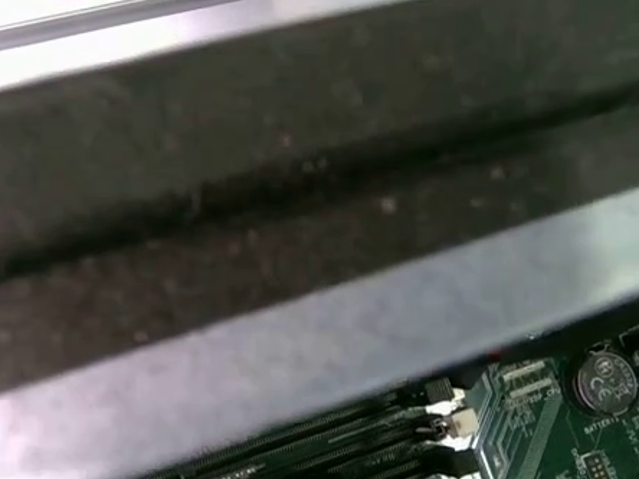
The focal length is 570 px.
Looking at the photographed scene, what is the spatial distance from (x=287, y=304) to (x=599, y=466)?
0.190 metres

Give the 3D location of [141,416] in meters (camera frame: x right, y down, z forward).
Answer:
(-0.008, 0.008, 0.024)

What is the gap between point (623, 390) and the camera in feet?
0.593

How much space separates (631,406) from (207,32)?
0.665 ft

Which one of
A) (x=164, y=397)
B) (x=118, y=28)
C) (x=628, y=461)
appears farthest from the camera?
(x=118, y=28)

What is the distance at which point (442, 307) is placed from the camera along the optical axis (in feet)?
0.092

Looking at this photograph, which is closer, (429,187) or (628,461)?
(429,187)

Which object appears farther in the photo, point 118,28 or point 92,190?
point 118,28

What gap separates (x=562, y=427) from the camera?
18.0cm

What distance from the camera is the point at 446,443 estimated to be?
0.527 feet

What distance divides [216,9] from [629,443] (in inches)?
8.53

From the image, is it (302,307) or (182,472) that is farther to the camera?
(182,472)

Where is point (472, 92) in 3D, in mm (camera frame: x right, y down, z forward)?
(8, -7, 30)

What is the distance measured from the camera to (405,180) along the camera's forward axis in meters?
0.029

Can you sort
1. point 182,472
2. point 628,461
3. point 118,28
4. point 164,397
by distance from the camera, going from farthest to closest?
1. point 118,28
2. point 628,461
3. point 182,472
4. point 164,397

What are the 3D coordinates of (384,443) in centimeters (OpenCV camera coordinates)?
(1.9, 6.1, 16.8)

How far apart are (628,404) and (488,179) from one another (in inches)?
7.19

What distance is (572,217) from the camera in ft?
0.100

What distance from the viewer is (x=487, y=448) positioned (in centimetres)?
17.4

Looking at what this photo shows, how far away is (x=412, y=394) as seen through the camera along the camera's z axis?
17.0 cm

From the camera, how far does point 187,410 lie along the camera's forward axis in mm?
25
